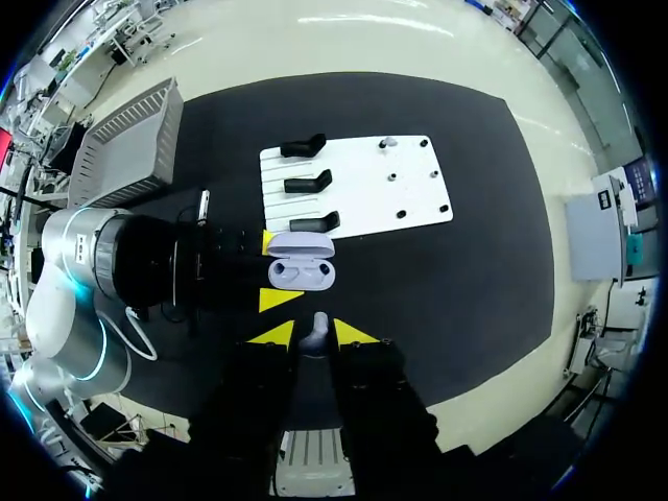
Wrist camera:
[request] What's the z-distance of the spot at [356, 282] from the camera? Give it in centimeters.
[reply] 31.2 cm
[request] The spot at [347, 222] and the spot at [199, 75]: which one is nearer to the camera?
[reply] The spot at [347, 222]
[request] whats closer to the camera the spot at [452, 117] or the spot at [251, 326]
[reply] The spot at [251, 326]
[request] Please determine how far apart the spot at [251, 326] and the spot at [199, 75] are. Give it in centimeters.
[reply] 58.4 cm
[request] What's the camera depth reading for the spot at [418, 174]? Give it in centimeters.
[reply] 32.5 cm
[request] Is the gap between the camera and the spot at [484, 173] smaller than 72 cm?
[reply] Yes
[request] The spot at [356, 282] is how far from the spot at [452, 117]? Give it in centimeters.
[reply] 39.6 cm
